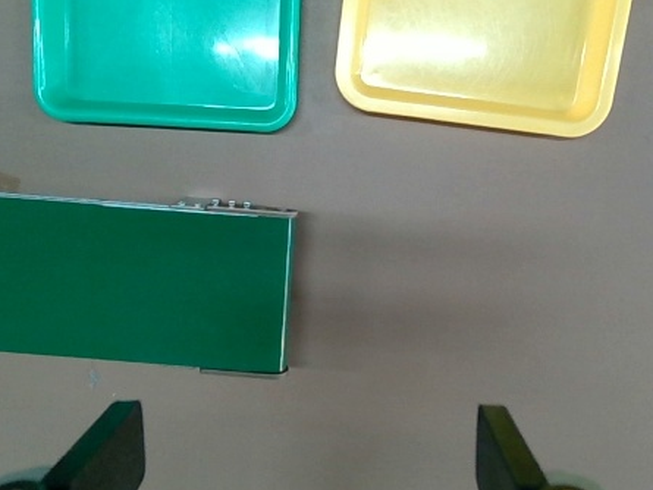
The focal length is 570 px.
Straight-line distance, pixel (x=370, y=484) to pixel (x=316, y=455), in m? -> About 0.069 meters apart.
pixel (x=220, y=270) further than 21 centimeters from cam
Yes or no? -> yes
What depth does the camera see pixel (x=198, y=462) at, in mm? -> Pixel (x=198, y=462) sits about 645 millimeters away.
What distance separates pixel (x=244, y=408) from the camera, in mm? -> That's 628 millimeters.
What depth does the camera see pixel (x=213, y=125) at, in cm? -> I'd estimate 55.1 centimeters.
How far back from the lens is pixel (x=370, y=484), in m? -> I'd estimate 0.639 meters.
